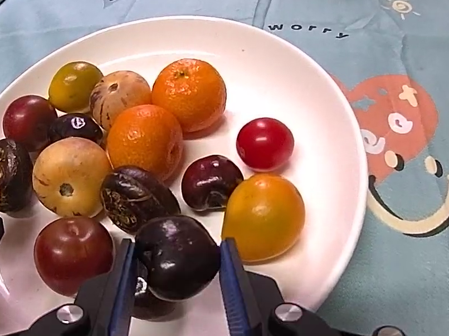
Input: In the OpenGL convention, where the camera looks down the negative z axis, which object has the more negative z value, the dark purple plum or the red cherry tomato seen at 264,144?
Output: the red cherry tomato
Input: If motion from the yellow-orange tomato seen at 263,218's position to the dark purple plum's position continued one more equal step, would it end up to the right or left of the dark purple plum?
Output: left
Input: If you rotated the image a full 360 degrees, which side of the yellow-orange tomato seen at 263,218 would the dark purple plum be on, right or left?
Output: left
